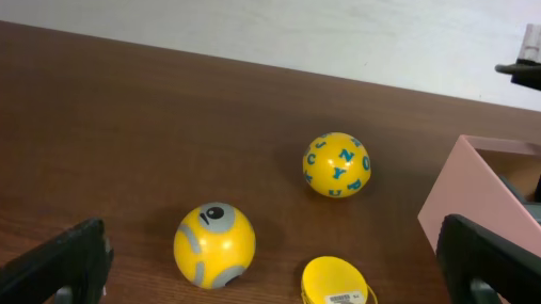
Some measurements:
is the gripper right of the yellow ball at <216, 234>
Yes.
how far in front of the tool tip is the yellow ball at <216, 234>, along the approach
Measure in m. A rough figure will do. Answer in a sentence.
In the gripper's forward direction, the gap from the tips to the yellow ball at <216, 234> measures 0.10 m.
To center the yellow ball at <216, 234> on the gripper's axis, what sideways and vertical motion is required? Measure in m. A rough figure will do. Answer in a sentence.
The sideways and vertical offset from the gripper's axis to the yellow ball at <216, 234> is 0.04 m left and 0.10 m down.
